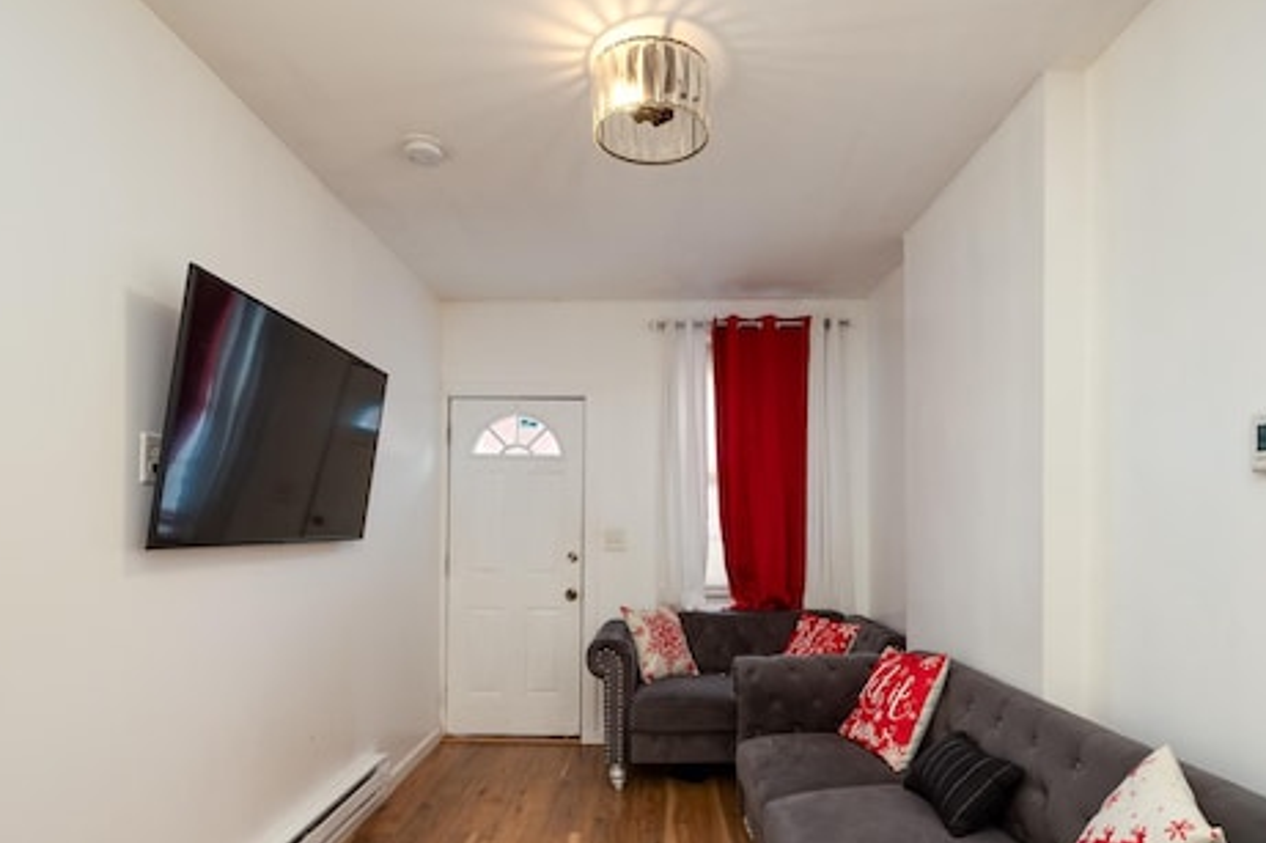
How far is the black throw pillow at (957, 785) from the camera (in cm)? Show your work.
Opposite edges: (913, 759), (1007, 815)
Real span ~ 31.4 cm
Apparent span = sqrt((1007 - 913)**2 + (815 - 759)**2) = 109 px
Focal length ~ 730 px
Depth = focal length * real span / apparent span = 730 * 31.4 / 109 = 210.3 cm
